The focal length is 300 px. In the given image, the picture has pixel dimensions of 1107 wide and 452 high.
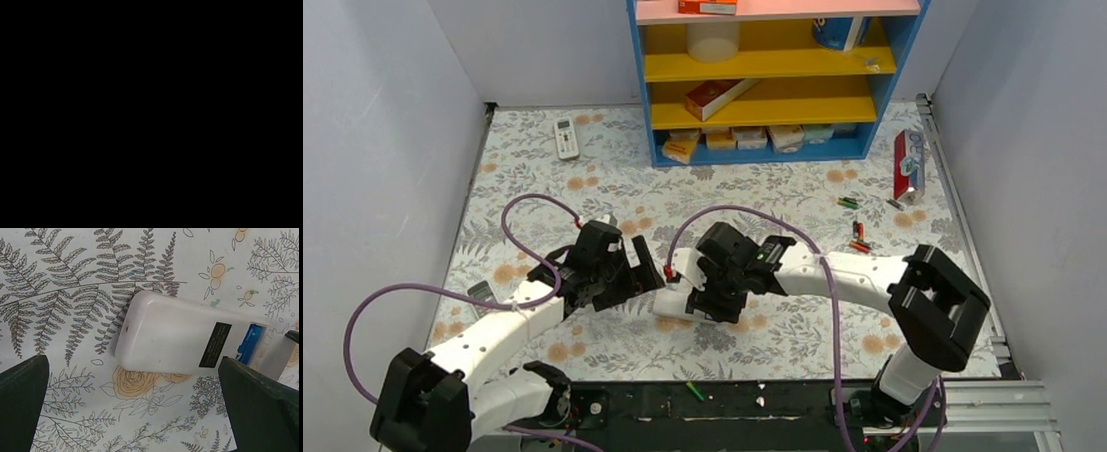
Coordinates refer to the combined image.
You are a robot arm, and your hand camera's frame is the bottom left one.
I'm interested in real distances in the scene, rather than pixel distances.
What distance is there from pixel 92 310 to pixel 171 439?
15.4 centimetres

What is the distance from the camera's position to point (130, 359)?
19.4 cm

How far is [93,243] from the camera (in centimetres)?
16.8

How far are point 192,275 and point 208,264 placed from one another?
1.5cm

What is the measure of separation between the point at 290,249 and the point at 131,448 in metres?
0.21

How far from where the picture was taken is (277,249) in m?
0.24

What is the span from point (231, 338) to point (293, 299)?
3.63 inches

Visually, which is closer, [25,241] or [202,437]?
[25,241]

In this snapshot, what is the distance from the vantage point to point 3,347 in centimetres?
16.8

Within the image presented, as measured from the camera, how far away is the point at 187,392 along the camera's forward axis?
0.859 feet

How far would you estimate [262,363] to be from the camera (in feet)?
0.89

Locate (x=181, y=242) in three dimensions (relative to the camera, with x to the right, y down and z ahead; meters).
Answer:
(0.021, -0.065, 0.196)

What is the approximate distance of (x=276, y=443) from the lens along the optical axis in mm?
93

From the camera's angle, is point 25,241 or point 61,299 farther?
point 61,299

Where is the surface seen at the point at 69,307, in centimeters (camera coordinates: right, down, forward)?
(-4.8, -2.0, 17.8)

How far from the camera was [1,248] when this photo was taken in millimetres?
147
